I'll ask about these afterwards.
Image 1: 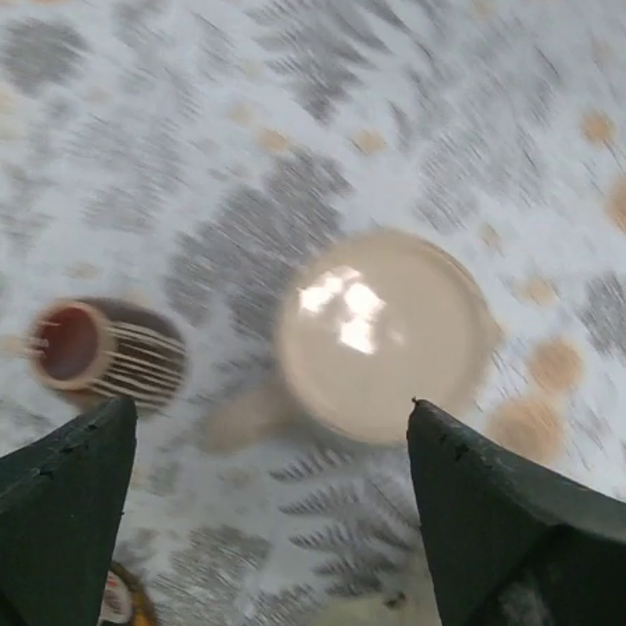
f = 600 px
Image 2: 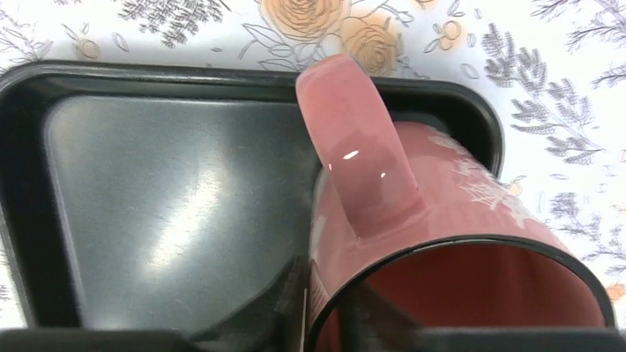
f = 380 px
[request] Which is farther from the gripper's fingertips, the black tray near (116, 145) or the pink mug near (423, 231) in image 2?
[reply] black tray
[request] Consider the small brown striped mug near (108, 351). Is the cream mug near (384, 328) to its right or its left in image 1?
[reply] right
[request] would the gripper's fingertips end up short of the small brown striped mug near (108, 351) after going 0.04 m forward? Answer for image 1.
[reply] yep
